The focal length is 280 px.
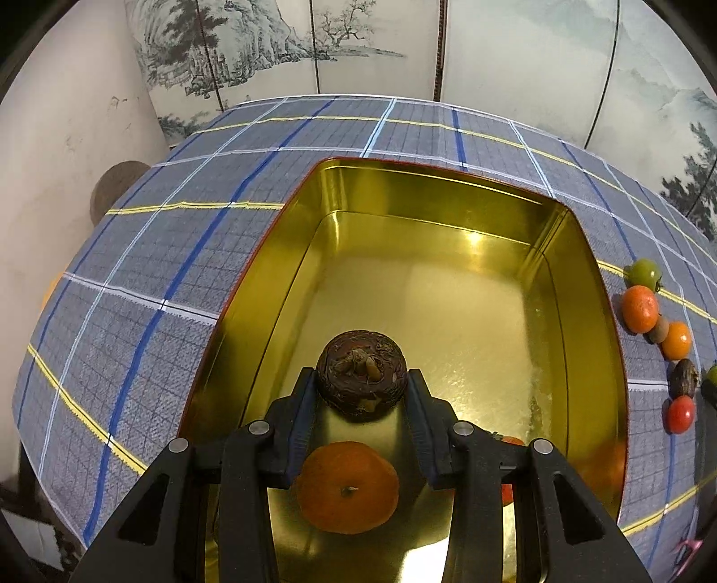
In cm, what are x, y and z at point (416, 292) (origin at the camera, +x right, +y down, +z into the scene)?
(3.5, -0.7, 16.2)

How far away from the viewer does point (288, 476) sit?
0.06 metres

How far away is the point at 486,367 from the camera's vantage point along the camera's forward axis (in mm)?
135

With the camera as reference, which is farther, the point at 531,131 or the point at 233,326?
the point at 531,131

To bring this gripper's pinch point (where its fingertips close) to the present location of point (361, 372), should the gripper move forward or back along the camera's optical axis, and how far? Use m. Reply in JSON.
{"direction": "back", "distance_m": 0.022}

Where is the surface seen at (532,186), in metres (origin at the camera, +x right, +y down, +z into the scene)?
(0.184, -0.124, 0.231)

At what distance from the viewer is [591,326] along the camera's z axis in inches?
4.55

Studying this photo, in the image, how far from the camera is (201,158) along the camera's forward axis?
29.1cm

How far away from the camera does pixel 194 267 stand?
181mm

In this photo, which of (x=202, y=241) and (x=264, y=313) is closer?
(x=264, y=313)

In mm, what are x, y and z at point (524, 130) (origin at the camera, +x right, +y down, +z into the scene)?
(277, -290, 332)

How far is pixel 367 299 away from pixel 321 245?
0.05 metres

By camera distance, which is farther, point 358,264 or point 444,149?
point 444,149

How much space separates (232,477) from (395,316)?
119 mm

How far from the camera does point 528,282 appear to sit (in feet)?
0.54

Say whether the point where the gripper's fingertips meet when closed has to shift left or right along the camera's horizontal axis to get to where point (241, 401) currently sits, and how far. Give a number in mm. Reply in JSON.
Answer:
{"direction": "left", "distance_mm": 57}

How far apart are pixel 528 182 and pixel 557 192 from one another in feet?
0.13

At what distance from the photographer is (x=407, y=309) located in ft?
0.51

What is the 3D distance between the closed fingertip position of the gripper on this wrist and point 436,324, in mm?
53

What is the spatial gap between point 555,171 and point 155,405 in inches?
18.11

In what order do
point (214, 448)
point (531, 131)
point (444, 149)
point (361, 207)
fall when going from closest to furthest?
point (214, 448)
point (361, 207)
point (444, 149)
point (531, 131)

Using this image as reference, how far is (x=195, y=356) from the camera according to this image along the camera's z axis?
143 millimetres

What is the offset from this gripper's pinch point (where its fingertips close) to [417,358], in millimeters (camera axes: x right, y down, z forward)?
(31, -6, 10)

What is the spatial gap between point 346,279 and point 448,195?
3.46 inches

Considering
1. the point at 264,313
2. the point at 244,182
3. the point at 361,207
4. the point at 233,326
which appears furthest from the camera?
the point at 244,182

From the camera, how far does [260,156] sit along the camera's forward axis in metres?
0.27

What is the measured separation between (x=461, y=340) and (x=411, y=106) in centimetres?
40.3
